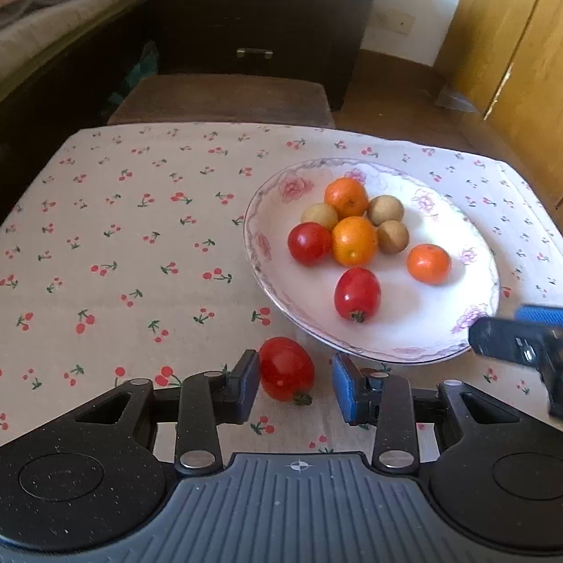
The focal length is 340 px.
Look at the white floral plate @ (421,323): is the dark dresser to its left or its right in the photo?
Left
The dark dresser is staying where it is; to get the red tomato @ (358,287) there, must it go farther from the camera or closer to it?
Farther
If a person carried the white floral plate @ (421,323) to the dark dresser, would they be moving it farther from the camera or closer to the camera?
Farther
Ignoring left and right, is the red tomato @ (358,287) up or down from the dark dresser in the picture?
Down
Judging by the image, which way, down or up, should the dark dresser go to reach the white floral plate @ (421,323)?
Down
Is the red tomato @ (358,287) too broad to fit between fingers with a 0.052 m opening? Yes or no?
No
